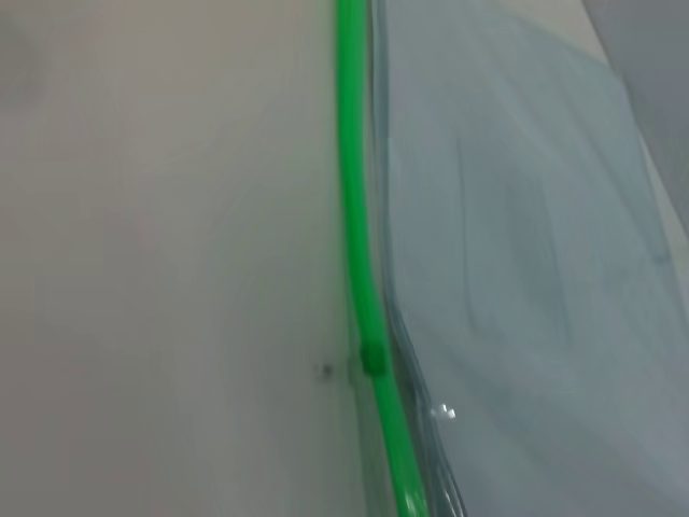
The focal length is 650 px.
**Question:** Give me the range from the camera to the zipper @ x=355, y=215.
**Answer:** I'd say 25.8 centimetres.

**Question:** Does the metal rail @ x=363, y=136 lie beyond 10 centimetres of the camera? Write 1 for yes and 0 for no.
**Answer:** I can't find the metal rail in this picture.

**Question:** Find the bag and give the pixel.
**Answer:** x=529, y=269

